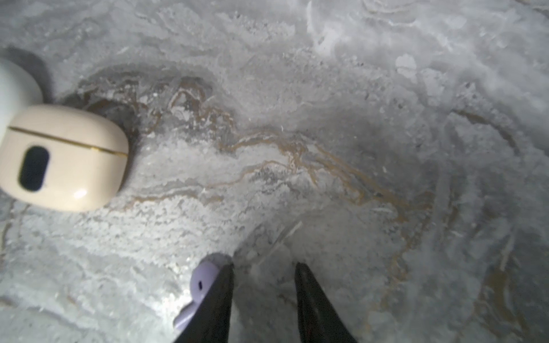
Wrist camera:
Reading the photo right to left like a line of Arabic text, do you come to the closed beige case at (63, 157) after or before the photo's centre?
After.
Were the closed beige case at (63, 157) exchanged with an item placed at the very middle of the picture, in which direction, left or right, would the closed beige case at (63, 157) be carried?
Right.
